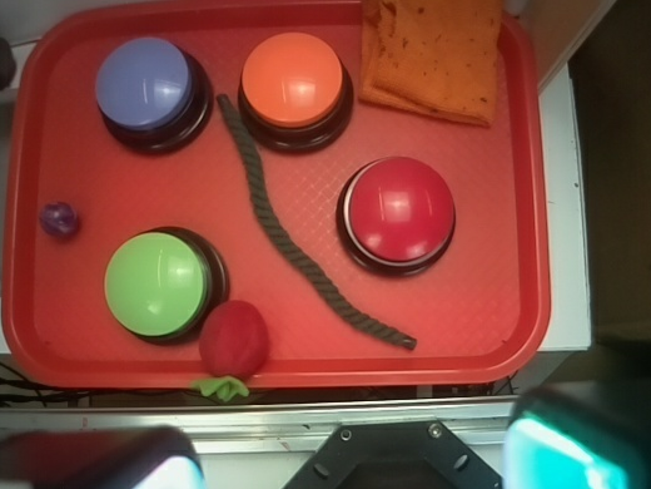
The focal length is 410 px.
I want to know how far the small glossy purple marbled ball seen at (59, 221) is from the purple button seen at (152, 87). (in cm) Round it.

I get 12 cm.

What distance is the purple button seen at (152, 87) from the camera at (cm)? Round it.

Roughly 28 cm from the viewpoint.

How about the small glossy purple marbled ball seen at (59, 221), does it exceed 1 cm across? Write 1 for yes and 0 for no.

1

